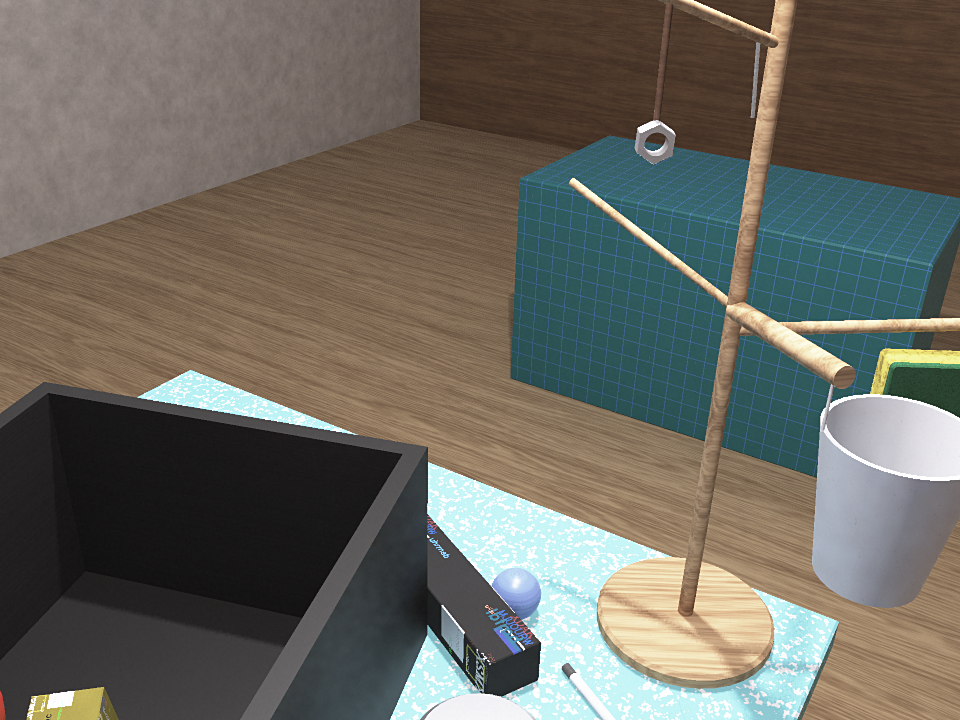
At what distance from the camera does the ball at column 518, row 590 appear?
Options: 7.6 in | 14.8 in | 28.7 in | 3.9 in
28.7 in
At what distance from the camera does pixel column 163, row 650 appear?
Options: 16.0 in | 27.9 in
27.9 in
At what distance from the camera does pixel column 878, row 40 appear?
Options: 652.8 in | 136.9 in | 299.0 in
136.9 in
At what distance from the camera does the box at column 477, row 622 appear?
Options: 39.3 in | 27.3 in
27.3 in
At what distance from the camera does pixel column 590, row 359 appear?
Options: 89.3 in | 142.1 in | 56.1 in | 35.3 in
89.3 in
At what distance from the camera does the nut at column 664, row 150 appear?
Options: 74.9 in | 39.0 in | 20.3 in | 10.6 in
20.3 in
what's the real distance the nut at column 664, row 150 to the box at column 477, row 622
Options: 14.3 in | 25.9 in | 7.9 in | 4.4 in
14.3 in
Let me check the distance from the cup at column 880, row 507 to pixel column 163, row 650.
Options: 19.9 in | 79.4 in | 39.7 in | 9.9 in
19.9 in
